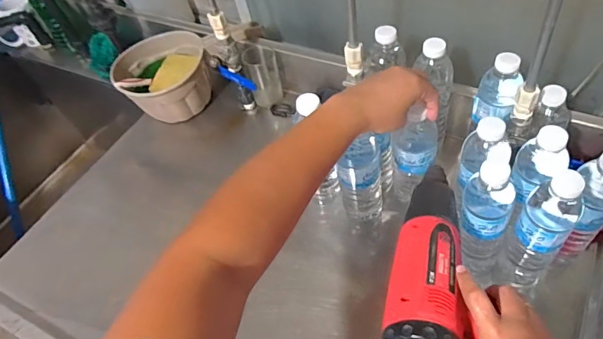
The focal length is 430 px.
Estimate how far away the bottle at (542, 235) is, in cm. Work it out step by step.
Opposite edges: (576, 170), (508, 285)
Physical size ≈ 16.5 cm
Size in the image = sqrt((576 - 508)^2 + (285 - 170)^2) = 134 px
Depth = focal length * physical size / size in the image = 430 * 16.5 / 134 = 52.9 cm
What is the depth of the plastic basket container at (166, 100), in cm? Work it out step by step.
Opposite edges: (109, 78), (212, 78)
Physical size ≈ 20.1 cm
Size in the image = 212 - 109 = 103 px
Depth = focal length * physical size / size in the image = 430 * 20.1 / 103 = 83.9 cm
